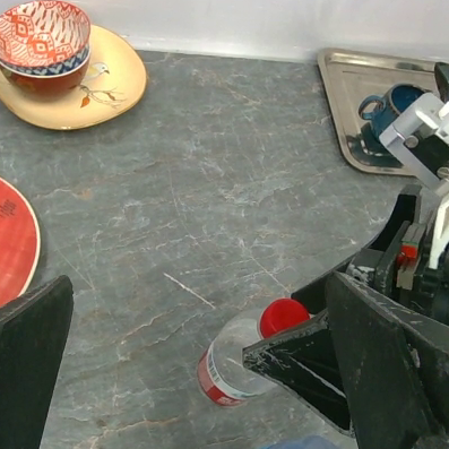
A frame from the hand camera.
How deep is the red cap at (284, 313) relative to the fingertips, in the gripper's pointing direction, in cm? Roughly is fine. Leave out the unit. 6
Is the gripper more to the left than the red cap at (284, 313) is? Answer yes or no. yes
